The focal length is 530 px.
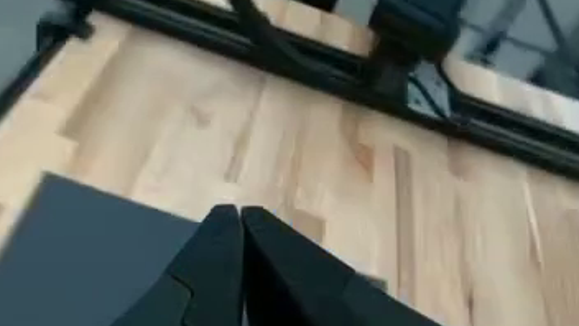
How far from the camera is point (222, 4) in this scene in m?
0.710

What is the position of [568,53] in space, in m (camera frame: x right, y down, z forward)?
(1.157, -0.468, 2.466)

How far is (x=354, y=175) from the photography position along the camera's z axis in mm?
577

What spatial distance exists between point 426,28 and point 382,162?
14.8 cm

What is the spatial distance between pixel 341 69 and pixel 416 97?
9.5cm

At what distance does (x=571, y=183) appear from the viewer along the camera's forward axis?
0.698 m

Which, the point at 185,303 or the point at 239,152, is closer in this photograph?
the point at 185,303

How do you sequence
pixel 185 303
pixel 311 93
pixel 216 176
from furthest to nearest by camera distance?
pixel 311 93, pixel 216 176, pixel 185 303

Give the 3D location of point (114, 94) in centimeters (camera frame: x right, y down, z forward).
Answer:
(-18.4, -7.2, 53.7)

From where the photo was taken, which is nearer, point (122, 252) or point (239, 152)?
point (122, 252)

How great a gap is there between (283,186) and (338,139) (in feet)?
0.355

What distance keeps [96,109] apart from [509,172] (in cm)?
47.5

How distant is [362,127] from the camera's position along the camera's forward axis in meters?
0.636

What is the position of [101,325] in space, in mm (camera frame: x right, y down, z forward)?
(-137, 118, 376)

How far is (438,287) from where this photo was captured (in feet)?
1.693

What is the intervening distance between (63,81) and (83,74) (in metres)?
0.025

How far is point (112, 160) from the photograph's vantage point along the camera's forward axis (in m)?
0.479

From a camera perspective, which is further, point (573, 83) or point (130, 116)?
point (573, 83)

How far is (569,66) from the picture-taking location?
8.074ft

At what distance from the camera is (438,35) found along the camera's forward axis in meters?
0.592

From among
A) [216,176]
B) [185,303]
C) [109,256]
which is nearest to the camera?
[185,303]

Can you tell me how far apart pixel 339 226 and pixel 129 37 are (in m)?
0.325

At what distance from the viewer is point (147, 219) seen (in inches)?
17.71
